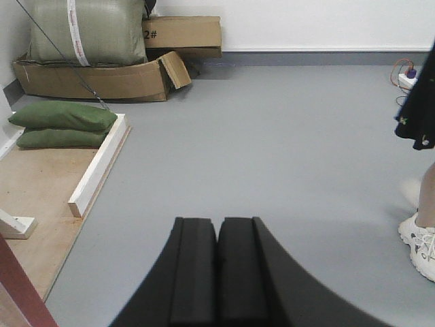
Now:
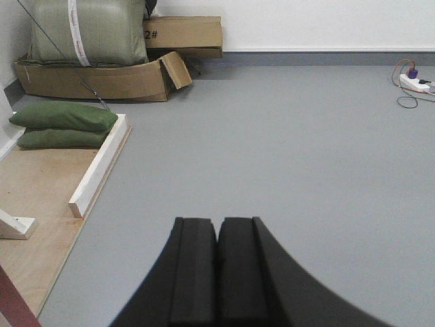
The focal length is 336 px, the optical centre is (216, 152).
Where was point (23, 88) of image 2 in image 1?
[22, 88]
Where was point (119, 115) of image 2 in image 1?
[118, 115]
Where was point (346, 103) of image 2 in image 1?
[345, 102]
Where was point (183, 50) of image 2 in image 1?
[182, 49]
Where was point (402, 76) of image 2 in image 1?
[400, 76]
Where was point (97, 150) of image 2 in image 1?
[96, 150]
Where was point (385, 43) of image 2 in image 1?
[384, 42]
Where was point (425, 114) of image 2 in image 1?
hidden
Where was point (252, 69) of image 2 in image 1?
[251, 69]
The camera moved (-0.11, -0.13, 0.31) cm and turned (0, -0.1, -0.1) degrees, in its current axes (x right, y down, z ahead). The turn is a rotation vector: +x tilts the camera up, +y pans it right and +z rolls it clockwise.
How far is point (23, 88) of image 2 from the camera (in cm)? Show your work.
Same point in image 1: (22, 88)
Lens distortion: small
Without the rotation = (22, 88) rotated by (0, 0.1, 0.1) degrees = (23, 88)
Shift in x = 23 - 23 = 0 px, too small to triangulate
Estimated depth: about 220.3 cm
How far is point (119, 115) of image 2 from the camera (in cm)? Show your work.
Same point in image 1: (118, 115)
Lens distortion: small
Without the rotation = (118, 115) rotated by (0, 0.1, 0.1) degrees = (119, 115)
Shift in x = 119 - 119 = 0 px, too small to triangulate
Estimated depth: about 179.9 cm
